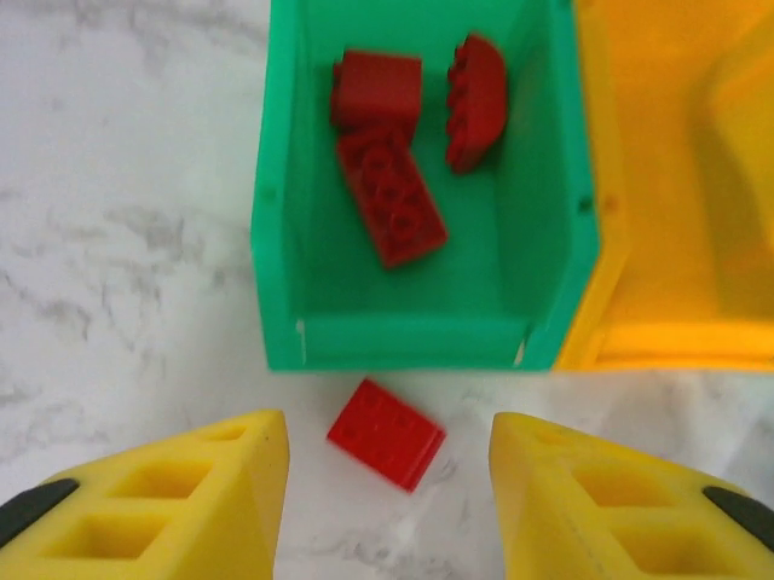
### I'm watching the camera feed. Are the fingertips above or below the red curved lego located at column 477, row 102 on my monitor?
Below.

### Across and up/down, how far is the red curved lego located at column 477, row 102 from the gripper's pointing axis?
3.9 centimetres right and 3.9 centimetres up.

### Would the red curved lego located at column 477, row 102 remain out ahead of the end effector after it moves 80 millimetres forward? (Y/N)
Y

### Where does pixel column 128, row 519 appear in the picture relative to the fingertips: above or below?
Below.

